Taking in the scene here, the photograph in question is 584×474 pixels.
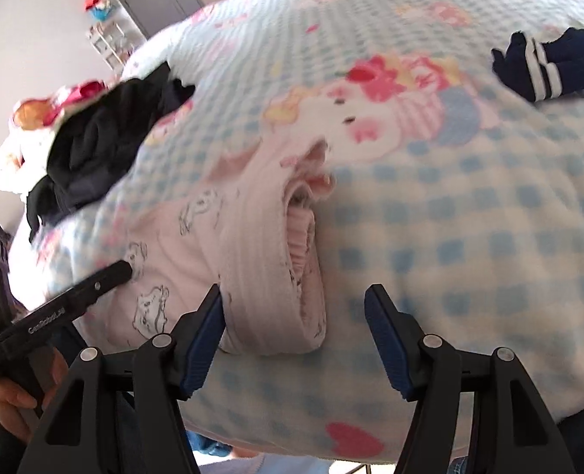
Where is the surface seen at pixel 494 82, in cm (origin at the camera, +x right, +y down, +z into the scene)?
(17.6, -13.1, 15.0)

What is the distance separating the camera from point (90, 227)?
278 millimetres

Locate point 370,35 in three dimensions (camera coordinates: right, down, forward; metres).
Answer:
(0.116, -0.296, 0.298)

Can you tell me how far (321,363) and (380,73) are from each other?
0.277 m

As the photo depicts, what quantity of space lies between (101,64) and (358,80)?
9.269ft

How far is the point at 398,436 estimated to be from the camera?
102mm

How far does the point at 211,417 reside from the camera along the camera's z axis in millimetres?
156

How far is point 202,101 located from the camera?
0.362 meters

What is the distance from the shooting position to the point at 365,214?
0.158 metres

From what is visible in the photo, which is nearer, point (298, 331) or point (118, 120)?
point (298, 331)

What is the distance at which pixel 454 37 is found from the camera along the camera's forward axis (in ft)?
0.767

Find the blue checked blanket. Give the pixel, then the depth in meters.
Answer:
[492,220], 0.116 meters

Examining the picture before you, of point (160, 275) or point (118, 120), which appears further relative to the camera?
point (118, 120)

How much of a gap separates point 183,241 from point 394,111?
0.198m

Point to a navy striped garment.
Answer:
[566, 59]

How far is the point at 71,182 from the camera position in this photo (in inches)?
12.28

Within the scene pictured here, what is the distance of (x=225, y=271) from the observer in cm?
12.2

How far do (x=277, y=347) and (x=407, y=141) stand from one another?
0.162 m

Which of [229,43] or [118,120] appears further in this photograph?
[229,43]
